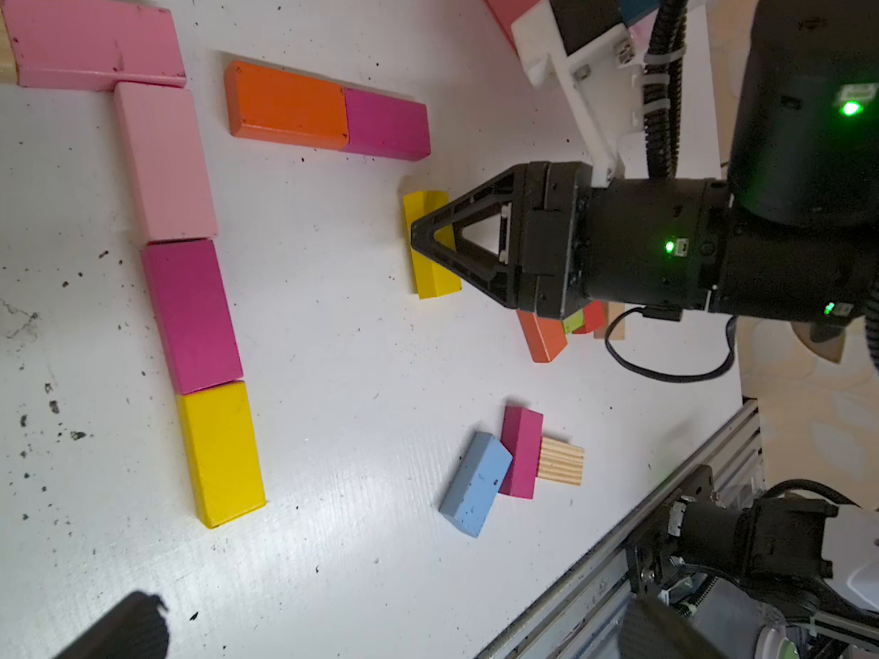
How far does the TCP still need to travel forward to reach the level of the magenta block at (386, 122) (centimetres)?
23.6 centimetres more.
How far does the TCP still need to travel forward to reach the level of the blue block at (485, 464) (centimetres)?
18.8 centimetres more.
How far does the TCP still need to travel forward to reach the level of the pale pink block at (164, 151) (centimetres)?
15.3 centimetres more.
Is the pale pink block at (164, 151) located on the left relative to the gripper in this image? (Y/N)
Y
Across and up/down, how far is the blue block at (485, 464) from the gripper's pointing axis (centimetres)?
To center the blue block at (485, 464) on the tool axis, the gripper moves 6.1 centimetres to the right and 12.0 centimetres down.
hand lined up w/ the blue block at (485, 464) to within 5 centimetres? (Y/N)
N
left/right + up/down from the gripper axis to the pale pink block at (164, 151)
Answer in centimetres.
The gripper should go 9.8 centimetres to the left and 6.7 centimetres up.
